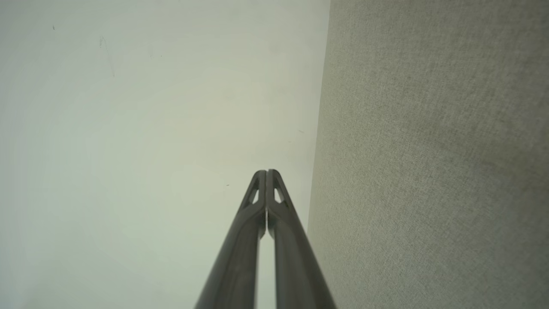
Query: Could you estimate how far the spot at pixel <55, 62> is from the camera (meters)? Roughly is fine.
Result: 0.33
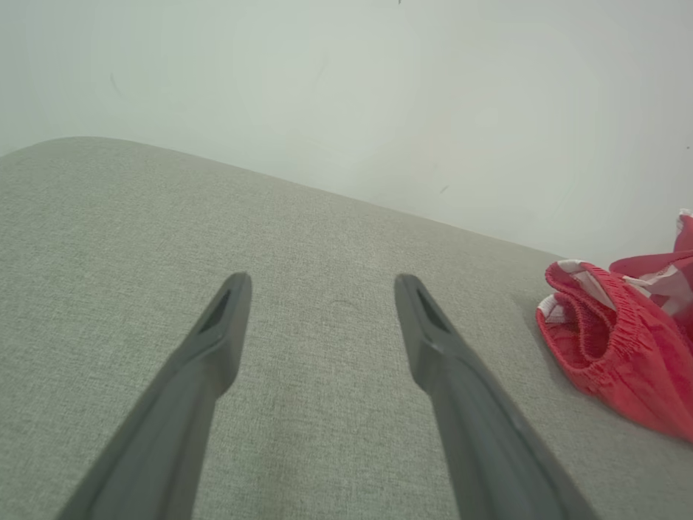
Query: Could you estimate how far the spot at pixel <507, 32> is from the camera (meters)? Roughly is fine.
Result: 0.56
